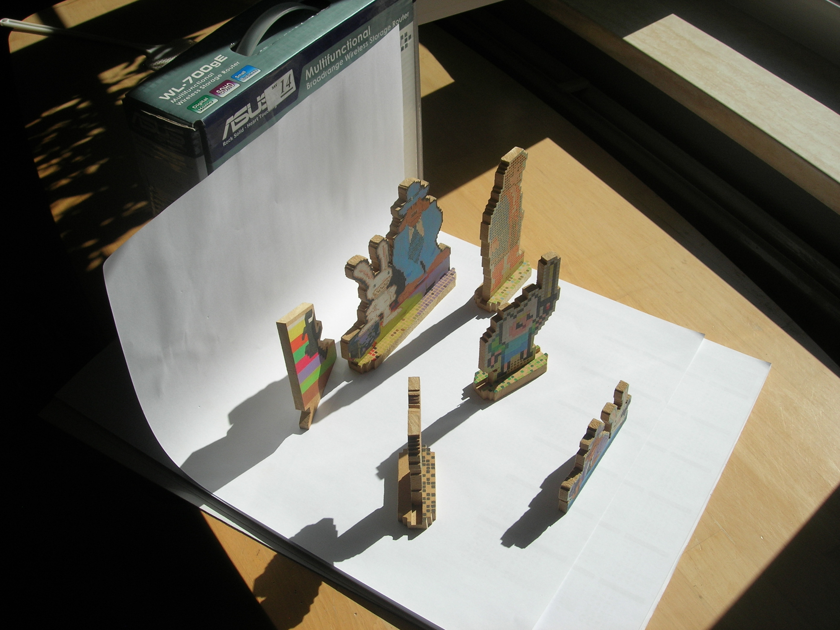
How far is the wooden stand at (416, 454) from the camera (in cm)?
80.0
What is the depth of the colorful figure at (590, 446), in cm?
82.4
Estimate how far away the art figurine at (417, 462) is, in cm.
80.0
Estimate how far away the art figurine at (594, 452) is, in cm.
82.4
